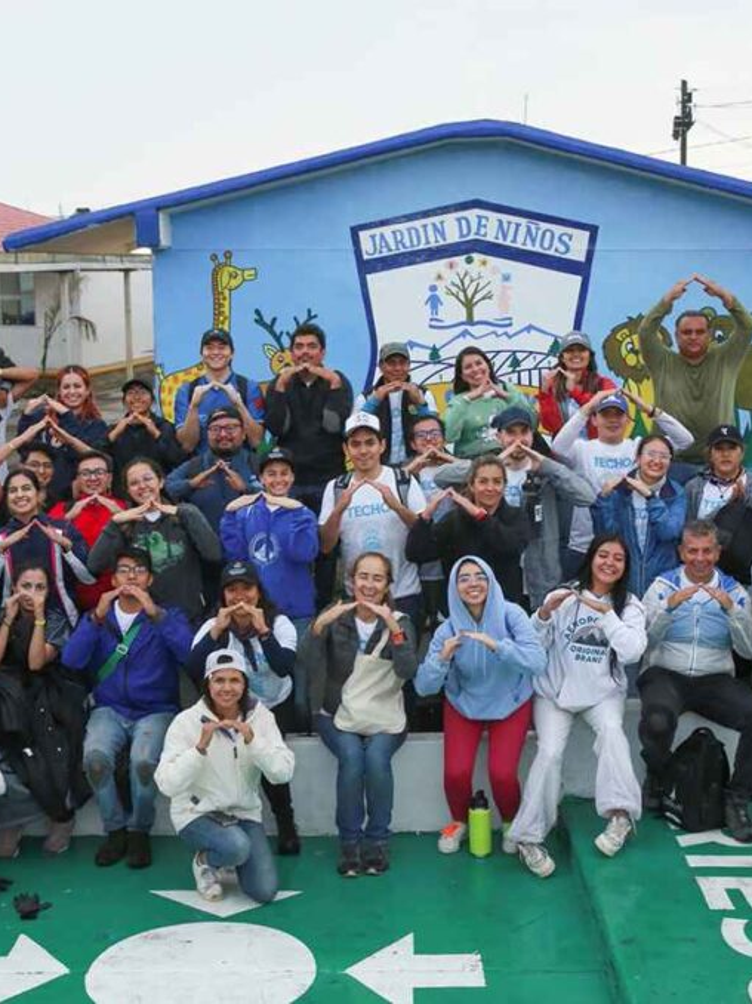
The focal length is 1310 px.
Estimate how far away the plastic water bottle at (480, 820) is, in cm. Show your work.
Endpoints: (479, 790), (480, 858)
True span ≈ 31.0 cm
Span in the image = √((480 - 479)² + (858 - 790)²) = 68 px
Distance from the camera = focal length × true span / span in the image = 1310 × 31.0 / 68 = 597.2 cm
